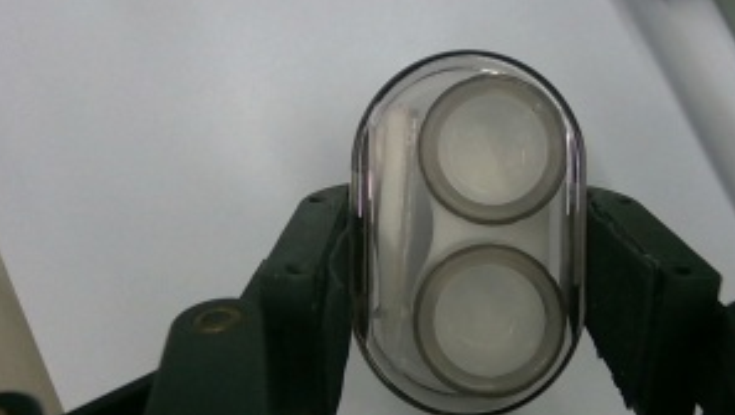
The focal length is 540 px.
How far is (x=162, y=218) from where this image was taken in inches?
5.84

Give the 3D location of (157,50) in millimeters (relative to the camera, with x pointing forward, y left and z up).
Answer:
(151, 57, 43)

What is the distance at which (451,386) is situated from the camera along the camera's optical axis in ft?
0.265

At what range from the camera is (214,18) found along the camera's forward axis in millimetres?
150

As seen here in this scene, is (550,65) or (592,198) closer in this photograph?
(592,198)

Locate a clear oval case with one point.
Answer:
(466,233)

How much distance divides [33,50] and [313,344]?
5.34 inches

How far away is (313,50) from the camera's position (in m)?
0.145

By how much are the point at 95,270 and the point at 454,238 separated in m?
0.110

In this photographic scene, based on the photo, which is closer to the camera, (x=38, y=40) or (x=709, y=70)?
(x=709, y=70)

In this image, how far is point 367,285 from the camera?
8.7cm

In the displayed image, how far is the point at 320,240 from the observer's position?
78mm

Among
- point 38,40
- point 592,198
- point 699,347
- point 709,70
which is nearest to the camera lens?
point 699,347

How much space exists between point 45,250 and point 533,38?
0.142 m

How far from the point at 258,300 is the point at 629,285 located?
0.162 feet

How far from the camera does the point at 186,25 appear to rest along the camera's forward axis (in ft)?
0.494

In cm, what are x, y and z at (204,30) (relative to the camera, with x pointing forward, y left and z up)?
(15.0, 4.4, 4.8)

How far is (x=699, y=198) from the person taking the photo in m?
0.130
